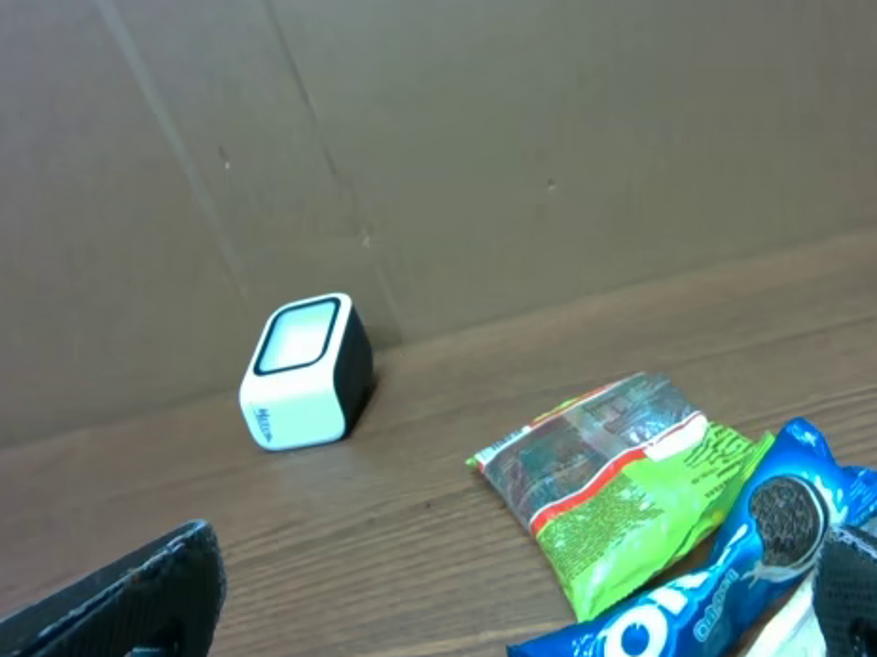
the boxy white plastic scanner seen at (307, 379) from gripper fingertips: 43.6 centimetres
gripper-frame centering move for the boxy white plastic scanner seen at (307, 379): Left by 17.1 centimetres, then down by 17.2 centimetres
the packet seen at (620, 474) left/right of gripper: Right
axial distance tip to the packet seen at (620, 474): 20.4 centimetres
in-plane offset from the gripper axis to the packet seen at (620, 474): Right by 5.6 centimetres, then down by 14.2 centimetres
